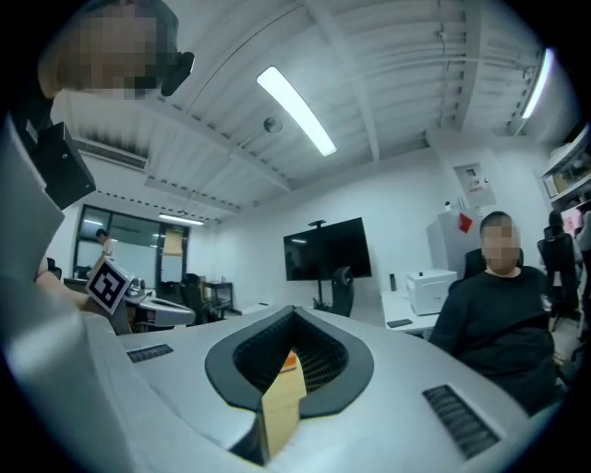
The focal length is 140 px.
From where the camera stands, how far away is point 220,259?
5.239 m

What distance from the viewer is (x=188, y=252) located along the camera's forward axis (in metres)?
5.065

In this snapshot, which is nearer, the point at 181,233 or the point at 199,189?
the point at 199,189

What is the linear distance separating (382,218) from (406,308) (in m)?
1.840

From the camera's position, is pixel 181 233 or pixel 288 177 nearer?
pixel 288 177

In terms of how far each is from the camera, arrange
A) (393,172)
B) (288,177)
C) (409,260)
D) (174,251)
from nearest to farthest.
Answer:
1. (409,260)
2. (393,172)
3. (288,177)
4. (174,251)

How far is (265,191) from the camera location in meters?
4.172

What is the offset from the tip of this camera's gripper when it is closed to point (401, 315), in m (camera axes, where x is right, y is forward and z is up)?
(0.907, 0.763, -0.552)

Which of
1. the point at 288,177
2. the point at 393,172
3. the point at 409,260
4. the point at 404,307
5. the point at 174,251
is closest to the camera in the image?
the point at 404,307

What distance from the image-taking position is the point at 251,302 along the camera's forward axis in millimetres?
3830

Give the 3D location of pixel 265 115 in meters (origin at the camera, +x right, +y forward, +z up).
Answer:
(-0.404, 1.851, 2.077)

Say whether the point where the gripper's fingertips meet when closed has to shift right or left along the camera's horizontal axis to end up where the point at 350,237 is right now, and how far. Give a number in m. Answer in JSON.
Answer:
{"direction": "right", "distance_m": 0.950}

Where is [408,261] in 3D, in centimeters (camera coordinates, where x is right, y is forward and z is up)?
(204.1, 196.0, -36.6)

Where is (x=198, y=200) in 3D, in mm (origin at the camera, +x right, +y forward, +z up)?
(-2978, 3972, 1322)

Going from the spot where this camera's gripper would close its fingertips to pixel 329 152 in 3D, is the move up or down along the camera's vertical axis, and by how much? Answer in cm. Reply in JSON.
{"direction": "up", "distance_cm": 144.3}

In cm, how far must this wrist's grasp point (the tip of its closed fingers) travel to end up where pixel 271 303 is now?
368.6

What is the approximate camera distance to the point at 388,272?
212.6 cm

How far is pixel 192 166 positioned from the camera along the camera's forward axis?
113.24 inches

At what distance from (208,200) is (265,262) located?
2.941m

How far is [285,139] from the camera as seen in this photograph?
2.360 metres

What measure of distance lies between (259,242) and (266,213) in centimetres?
89.8

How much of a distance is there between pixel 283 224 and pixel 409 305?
3.157m

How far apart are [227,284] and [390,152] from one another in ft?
19.565

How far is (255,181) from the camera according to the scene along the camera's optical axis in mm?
3697

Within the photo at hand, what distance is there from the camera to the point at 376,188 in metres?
2.495

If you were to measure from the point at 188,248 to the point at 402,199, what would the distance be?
7.081 meters

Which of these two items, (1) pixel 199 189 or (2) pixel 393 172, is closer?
(2) pixel 393 172
